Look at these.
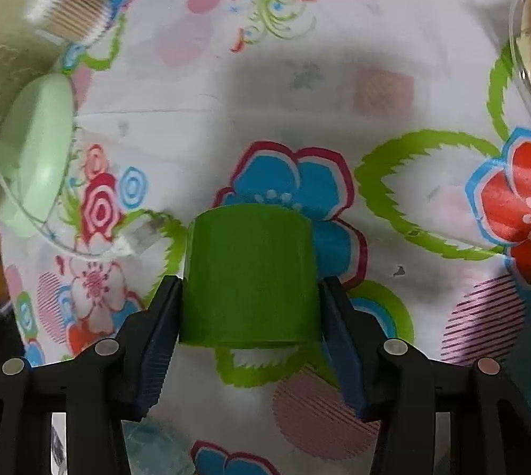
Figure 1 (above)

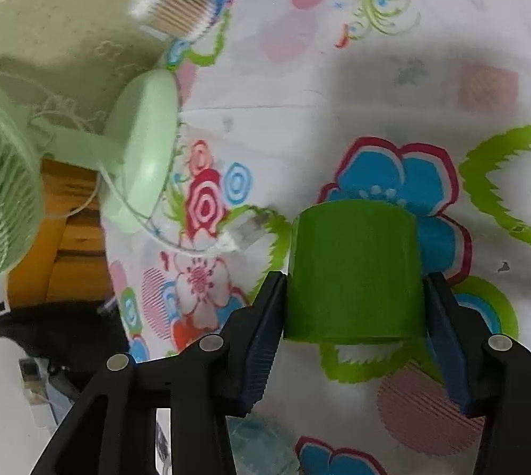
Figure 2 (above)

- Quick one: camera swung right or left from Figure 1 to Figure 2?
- left
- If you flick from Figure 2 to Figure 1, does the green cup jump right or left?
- left
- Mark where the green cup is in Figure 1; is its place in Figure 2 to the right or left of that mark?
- right
